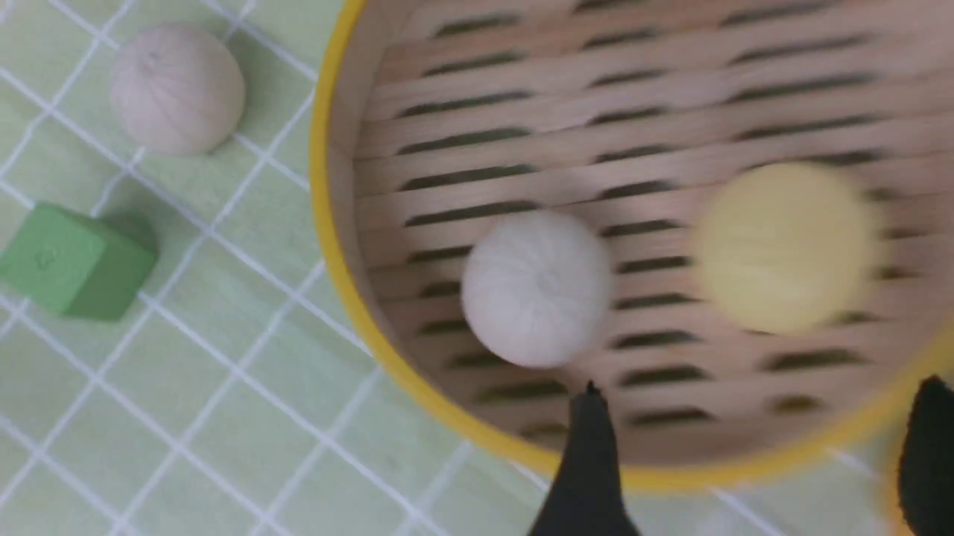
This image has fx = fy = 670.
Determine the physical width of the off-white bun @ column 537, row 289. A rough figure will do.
53 millimeters
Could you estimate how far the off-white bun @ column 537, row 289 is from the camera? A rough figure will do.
221 millimeters
